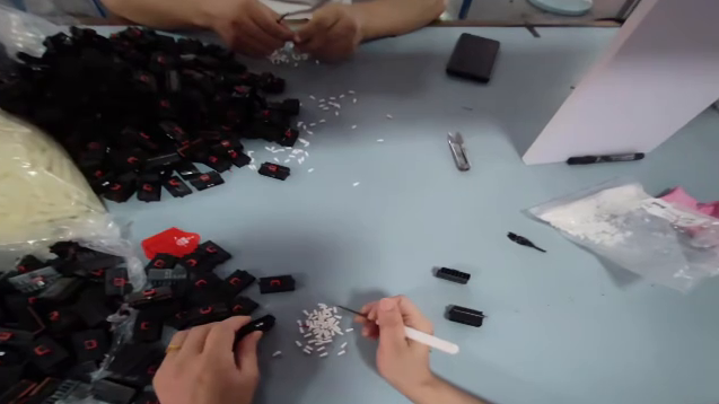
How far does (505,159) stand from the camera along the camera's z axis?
560 millimetres

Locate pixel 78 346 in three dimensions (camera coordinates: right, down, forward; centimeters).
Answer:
(-25.4, 17.0, 31.4)

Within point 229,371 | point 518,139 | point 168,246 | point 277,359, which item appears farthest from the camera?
point 518,139

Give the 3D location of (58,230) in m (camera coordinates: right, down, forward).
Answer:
(-0.282, 0.039, 0.366)

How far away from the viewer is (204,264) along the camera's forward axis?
1.313 ft

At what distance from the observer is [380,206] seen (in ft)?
1.587

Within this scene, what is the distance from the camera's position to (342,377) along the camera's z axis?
1.020 ft

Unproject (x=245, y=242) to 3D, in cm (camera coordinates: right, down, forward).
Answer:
(-13.4, 6.5, 43.4)

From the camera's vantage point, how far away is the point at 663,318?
0.378m

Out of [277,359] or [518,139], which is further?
[518,139]

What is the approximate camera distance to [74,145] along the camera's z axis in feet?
1.595

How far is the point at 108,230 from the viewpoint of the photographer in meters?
0.397

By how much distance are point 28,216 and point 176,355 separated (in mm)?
258

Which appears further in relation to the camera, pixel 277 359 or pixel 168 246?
pixel 168 246

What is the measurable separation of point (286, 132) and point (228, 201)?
0.529ft

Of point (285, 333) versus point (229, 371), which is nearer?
point (229, 371)

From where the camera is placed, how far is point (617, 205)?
0.499 m

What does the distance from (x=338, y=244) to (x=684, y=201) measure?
51.7cm

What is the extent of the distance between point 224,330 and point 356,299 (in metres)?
0.144

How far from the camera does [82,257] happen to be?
14.61 inches

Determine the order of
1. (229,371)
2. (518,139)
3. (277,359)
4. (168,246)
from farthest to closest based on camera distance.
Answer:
(518,139) → (168,246) → (277,359) → (229,371)

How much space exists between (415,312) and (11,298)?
373 mm

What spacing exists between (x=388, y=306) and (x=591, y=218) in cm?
36.9
